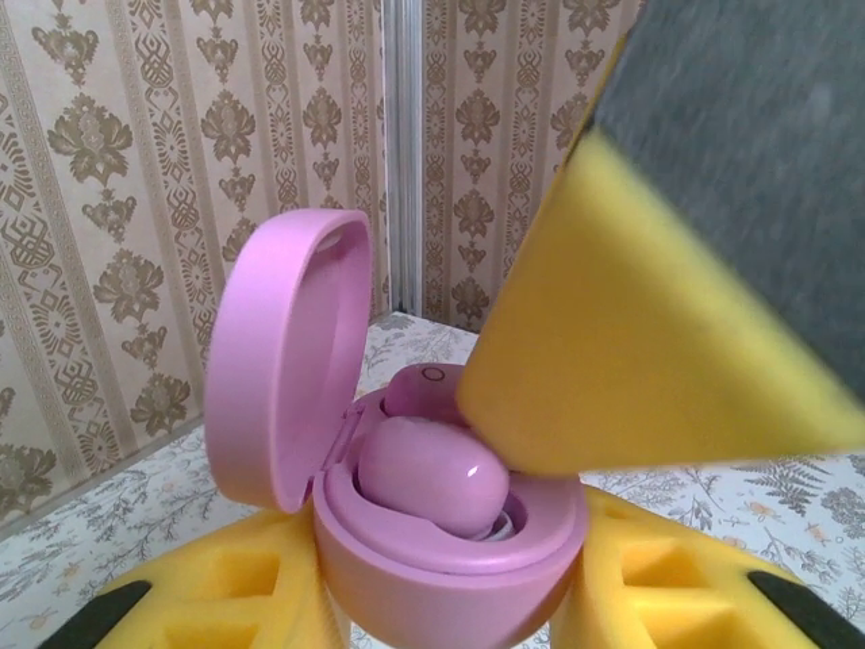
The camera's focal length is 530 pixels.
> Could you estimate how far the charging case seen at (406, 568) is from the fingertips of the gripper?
3.4 centimetres.
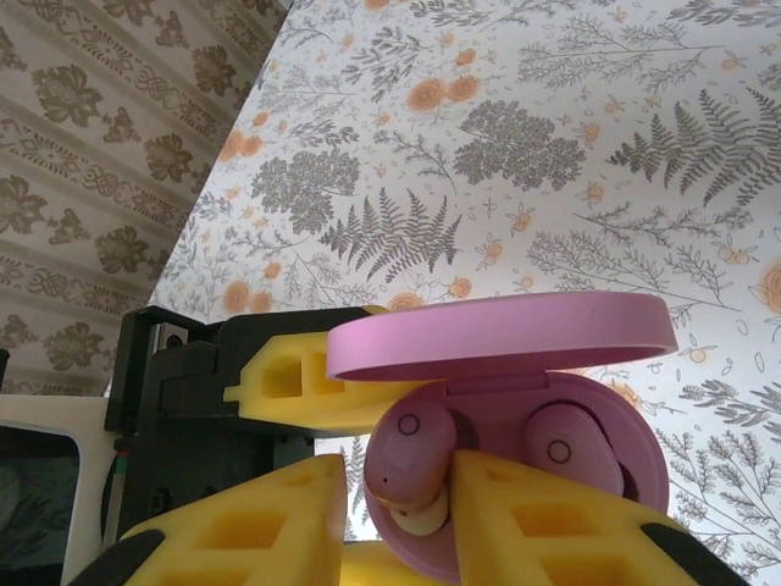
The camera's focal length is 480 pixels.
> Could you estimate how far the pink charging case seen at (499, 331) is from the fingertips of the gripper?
4.3 centimetres.
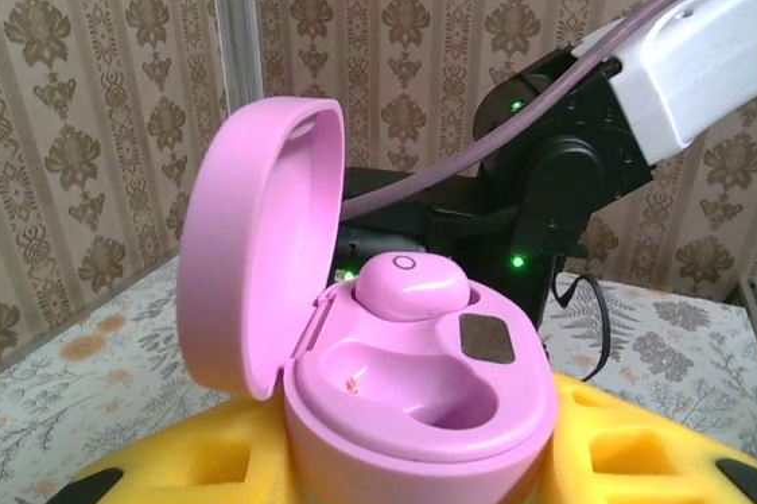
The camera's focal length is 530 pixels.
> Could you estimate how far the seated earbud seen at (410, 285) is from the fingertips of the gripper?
2.2 centimetres.
